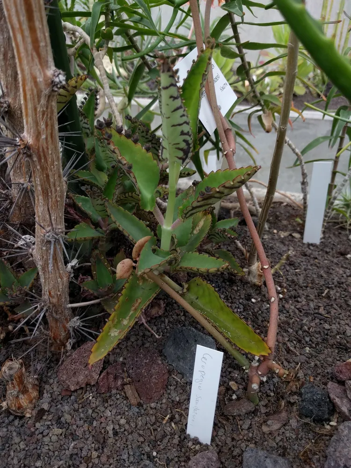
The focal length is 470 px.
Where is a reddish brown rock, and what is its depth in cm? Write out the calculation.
Pixel: (147, 373)
Edge pixels: (140, 348), (155, 400)
Apparent span = sqrt((155 - 140)^2 + (400 - 348)^2) = 54 px
True span ≈ 5.6 cm
Depth = focal length * true span / apparent span = 470 * 5.6 / 54 = 48.7 cm
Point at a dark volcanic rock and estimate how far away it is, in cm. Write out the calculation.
Pixel: (185, 348)
Edge pixels: (176, 368), (194, 329)
Apparent span = sqrt((194 - 176)^2 + (368 - 329)^2) = 43 px
True span ≈ 4.6 cm
Depth = focal length * true span / apparent span = 470 * 4.6 / 43 = 50.3 cm
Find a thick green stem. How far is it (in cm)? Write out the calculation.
Pixel: (280, 138)
Edge pixels: (252, 265), (293, 33)
Apparent span = sqrt((293 - 252)^2 + (265 - 33)^2) = 236 px
True span ≈ 24.7 cm
Depth = focal length * true span / apparent span = 470 * 24.7 / 236 = 49.2 cm
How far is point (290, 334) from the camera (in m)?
0.538
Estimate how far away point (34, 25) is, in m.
0.326
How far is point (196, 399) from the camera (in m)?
0.423
